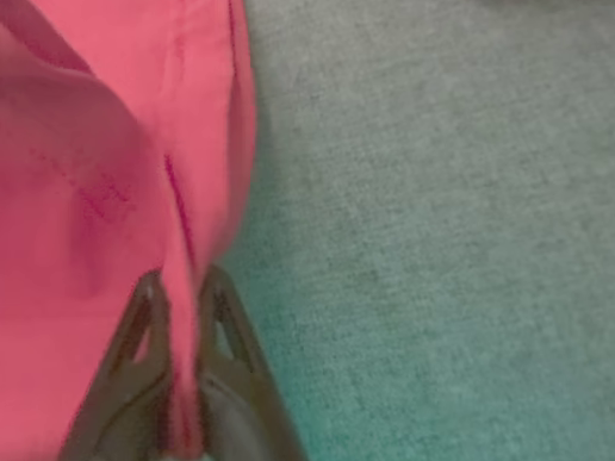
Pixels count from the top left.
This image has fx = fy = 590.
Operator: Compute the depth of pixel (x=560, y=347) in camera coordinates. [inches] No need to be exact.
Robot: About 5 inches
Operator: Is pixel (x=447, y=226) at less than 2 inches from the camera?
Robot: No
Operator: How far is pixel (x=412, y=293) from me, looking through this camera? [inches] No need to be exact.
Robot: About 5 inches
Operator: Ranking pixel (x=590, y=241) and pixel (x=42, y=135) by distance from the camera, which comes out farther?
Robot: Pixel (x=590, y=241)
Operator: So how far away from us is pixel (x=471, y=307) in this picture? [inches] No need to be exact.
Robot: About 5 inches
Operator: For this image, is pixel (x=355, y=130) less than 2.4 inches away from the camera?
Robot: No
